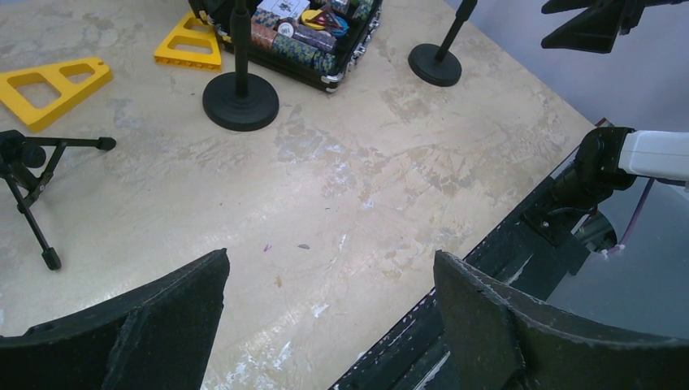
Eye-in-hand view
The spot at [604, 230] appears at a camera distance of 56.2 centimeters.
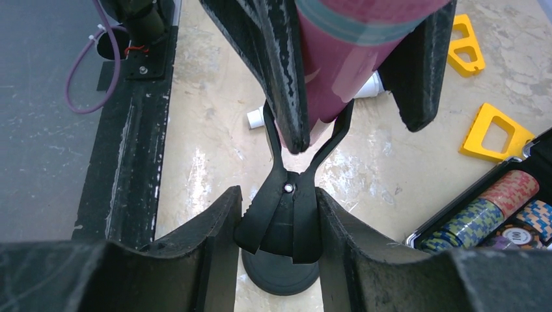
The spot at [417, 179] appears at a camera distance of 40.8 centimeters.
